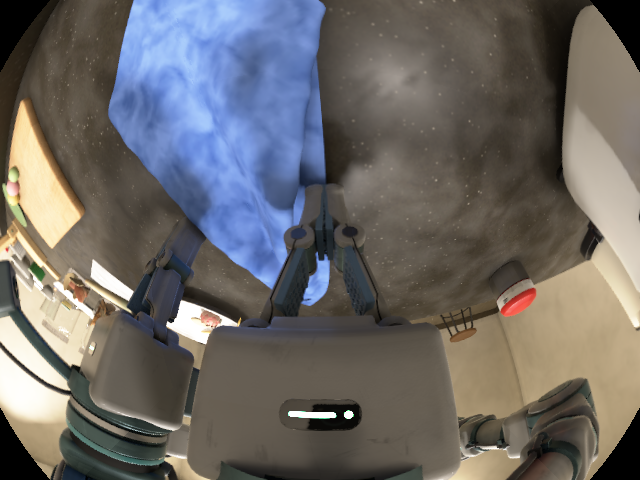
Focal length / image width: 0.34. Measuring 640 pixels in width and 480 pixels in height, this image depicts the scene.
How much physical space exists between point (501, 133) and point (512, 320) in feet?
9.447

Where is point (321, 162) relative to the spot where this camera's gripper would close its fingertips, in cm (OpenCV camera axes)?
(-0.2, -3.4, 0.4)

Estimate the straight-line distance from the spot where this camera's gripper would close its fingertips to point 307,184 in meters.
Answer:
0.029

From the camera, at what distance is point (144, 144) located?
0.108m

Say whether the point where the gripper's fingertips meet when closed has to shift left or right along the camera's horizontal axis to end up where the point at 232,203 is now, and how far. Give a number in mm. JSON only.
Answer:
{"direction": "left", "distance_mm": 68}

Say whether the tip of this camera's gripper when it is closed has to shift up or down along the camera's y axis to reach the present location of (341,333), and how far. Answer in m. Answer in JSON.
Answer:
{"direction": "down", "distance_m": 0.043}

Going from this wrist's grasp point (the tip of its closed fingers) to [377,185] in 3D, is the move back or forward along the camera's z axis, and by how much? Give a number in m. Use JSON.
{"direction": "forward", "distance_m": 0.020}

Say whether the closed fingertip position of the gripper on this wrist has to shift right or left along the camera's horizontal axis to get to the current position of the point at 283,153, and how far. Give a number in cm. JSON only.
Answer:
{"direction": "left", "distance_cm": 2.3}

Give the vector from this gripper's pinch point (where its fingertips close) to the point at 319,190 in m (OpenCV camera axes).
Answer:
(-0.003, -0.012, -0.006)

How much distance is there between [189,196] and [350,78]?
13.4 centimetres

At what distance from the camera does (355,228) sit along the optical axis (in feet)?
0.335

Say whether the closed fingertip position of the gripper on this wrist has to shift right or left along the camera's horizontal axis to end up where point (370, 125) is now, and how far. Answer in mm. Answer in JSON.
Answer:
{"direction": "right", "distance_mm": 29}

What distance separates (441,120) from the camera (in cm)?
11.6

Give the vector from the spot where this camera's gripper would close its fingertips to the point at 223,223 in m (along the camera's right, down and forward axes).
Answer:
(-0.077, 0.005, 0.019)

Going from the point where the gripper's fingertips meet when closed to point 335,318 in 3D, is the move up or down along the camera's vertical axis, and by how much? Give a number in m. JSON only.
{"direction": "down", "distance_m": 0.041}

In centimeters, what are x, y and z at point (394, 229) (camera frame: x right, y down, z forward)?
(6.6, -0.9, 18.6)

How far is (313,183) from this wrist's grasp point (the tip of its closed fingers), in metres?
0.028

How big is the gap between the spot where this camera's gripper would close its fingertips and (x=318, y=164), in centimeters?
3.4

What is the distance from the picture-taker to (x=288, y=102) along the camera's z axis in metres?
0.096

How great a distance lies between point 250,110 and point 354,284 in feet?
0.337
